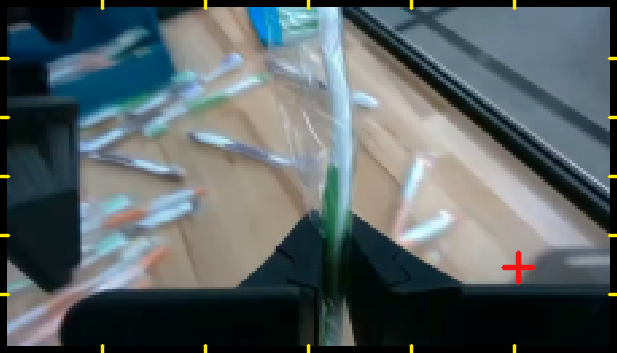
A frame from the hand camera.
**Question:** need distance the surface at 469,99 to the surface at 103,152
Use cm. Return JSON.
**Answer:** {"estimate_cm": 46.9}

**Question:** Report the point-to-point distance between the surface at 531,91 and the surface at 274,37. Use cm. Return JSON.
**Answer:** {"estimate_cm": 157.2}

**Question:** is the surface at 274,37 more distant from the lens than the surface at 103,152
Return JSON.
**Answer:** {"estimate": true}

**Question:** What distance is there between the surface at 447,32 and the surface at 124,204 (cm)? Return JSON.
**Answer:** {"estimate_cm": 199.9}

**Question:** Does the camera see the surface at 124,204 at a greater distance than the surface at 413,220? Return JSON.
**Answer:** {"estimate": true}

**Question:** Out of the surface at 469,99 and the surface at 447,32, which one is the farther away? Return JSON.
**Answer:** {"estimate": "surface at 447,32"}

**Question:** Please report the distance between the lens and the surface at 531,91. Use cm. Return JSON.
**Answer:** {"estimate_cm": 151.9}

